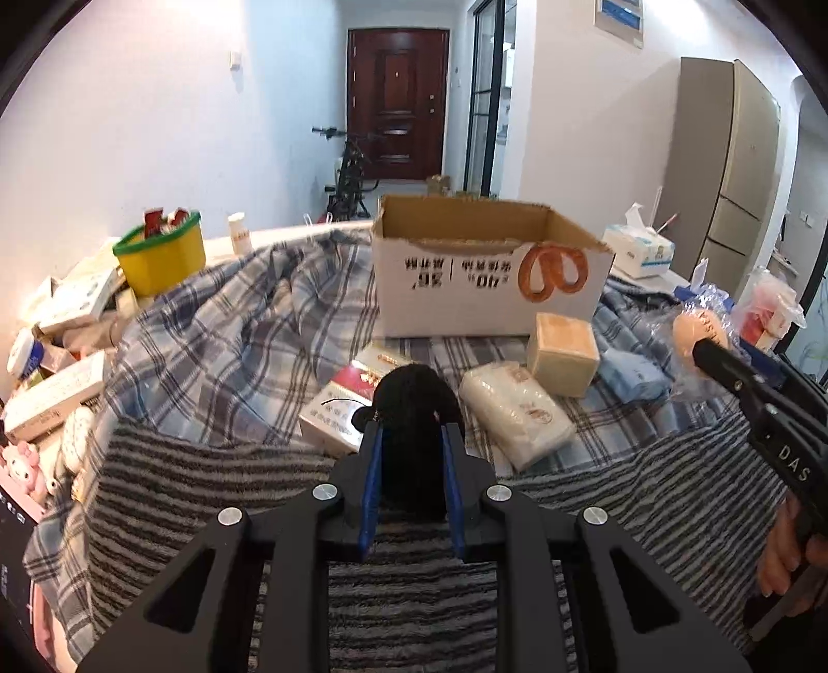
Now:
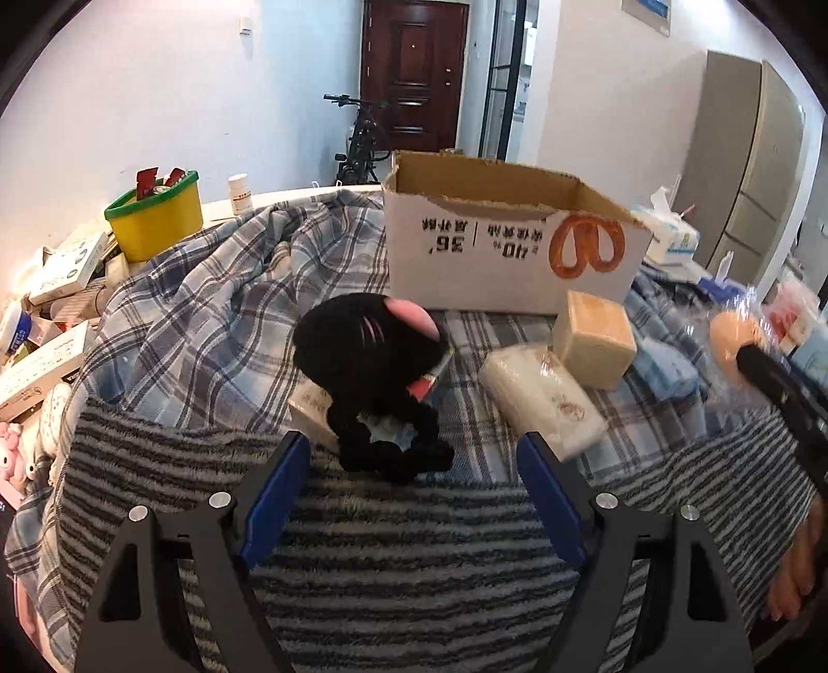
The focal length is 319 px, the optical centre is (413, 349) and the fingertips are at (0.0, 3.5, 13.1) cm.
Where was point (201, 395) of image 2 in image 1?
[220, 415]
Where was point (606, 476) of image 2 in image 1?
[576, 471]
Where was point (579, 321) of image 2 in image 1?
[545, 339]
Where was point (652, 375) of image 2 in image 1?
[616, 381]
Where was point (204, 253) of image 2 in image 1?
[212, 290]
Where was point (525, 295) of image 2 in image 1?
[500, 319]
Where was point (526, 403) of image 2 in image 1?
[497, 412]
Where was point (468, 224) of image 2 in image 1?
[444, 261]
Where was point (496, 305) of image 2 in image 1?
[474, 329]
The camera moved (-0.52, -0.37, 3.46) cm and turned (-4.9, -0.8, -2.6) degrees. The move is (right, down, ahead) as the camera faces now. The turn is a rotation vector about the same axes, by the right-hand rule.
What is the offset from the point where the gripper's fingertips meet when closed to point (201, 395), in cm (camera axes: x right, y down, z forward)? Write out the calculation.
Match in image 1: (220, 415)
Lens distortion: too large to triangulate
Depth by eye ≈ 16.2 cm
Right of the camera ≈ -13.0 cm
Down from the camera ≈ 2.8 cm
From the fingertips = (right, down, depth) − fingertips = (-13.0, 2.8, 16.2) − (0.0, 3.5, 13.1) = (-13.0, -0.7, 3.1) cm
Between the fingers? no
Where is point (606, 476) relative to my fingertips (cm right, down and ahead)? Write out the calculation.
Match in image 1: (576, 471)
Lens distortion: too large to triangulate
Depth by eye ≈ 15.8 cm
Right of the camera ≈ 11.8 cm
Down from the camera ≈ 7.8 cm
From the fingertips = (right, down, depth) − fingertips = (11.8, 7.8, 15.8) − (0.0, 3.5, 13.1) = (11.8, 4.3, 2.7) cm
Between the fingers? no
